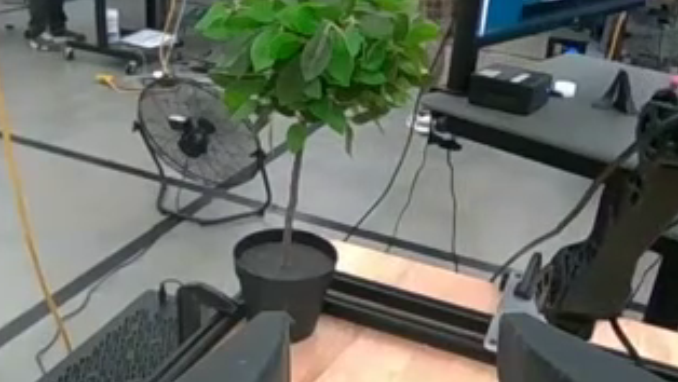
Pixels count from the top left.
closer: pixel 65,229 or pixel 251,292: pixel 251,292
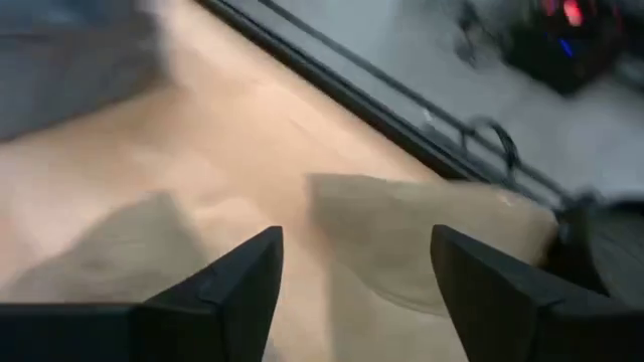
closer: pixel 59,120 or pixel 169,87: pixel 59,120
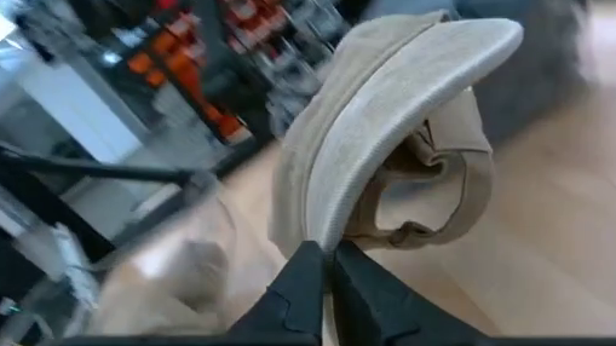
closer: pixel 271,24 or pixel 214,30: pixel 214,30
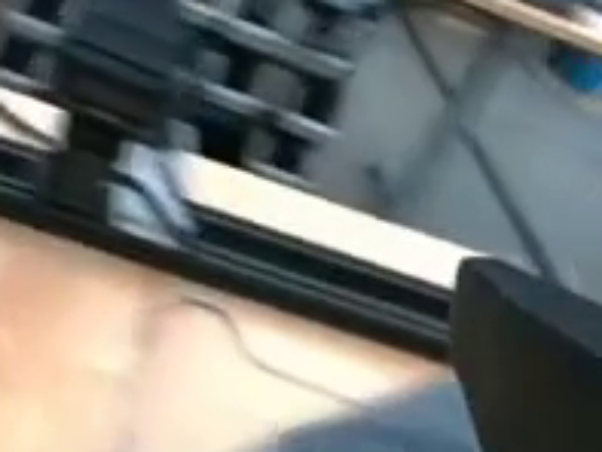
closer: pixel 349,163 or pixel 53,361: pixel 53,361
